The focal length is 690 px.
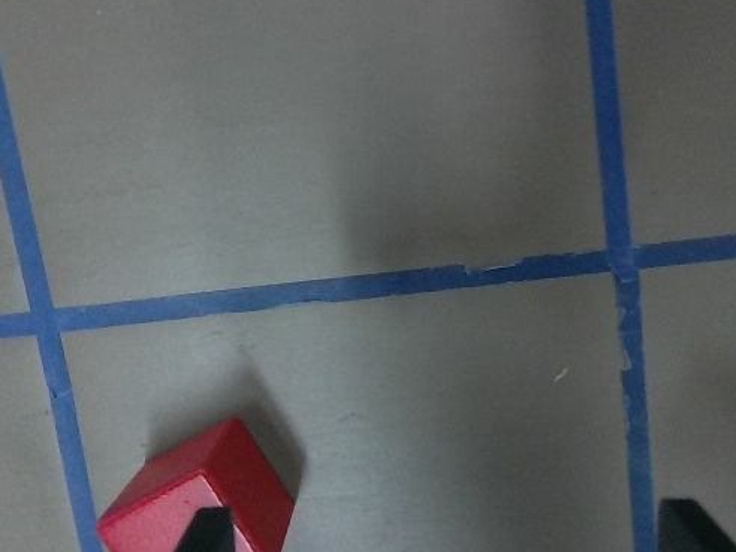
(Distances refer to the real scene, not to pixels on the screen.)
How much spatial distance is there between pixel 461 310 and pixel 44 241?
17.2 centimetres

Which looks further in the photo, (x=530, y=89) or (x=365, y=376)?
(x=365, y=376)

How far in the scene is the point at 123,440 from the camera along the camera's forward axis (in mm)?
301

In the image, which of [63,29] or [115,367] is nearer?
[63,29]

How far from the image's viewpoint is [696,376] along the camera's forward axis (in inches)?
11.13

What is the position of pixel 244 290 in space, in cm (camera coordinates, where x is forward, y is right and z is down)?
(28.5, -5.0, 0.6)

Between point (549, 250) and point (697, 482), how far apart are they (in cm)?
11.9

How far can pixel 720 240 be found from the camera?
0.272 meters

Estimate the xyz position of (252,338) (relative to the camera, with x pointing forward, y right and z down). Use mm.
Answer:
(289, -48, 26)

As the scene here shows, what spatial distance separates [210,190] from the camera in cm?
27.9

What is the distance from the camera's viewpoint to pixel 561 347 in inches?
11.14

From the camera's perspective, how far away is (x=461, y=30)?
0.862 feet

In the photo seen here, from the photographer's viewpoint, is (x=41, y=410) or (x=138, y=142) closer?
(x=138, y=142)

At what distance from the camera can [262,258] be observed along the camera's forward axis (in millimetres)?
283

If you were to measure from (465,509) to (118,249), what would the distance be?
182 mm

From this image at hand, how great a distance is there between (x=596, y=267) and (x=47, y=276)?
0.224 metres

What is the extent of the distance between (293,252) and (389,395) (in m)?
0.072

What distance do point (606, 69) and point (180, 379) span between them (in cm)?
21.2

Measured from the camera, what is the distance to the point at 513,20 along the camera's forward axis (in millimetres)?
261

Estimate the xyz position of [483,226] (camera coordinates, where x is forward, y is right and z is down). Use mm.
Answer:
(275, 46, -20)

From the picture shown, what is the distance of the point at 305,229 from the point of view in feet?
0.917
